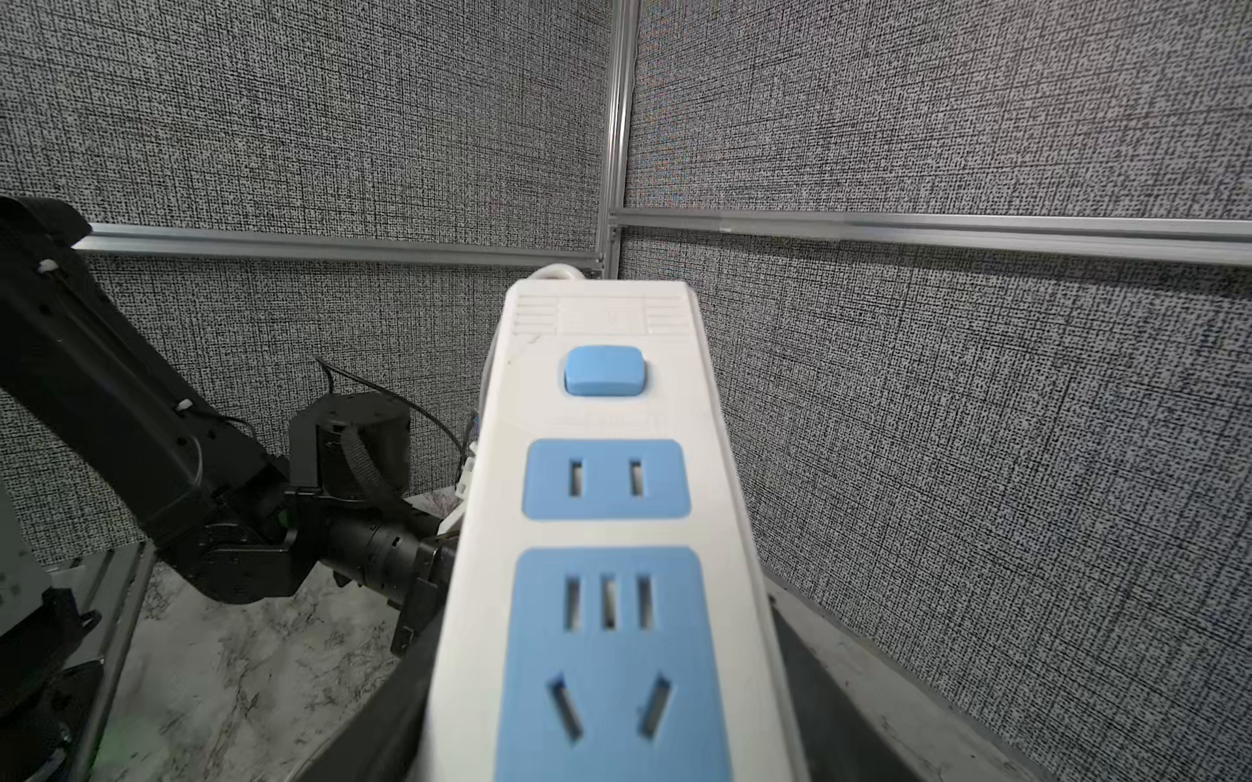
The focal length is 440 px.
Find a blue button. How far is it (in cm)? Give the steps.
Pixel: (606, 370)
Opposite edges: (565, 370), (645, 370)
Size in the image = 645 - 565 = 80 px
Actual size ≈ 2.0 cm
Distance = focal length · actual size / size in the image = 440 · 2.0 / 80 = 11.0 cm
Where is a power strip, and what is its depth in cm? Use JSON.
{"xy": [610, 663], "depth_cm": 7.6}
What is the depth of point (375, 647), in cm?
50.6
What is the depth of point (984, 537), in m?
0.45
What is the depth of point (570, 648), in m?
0.08
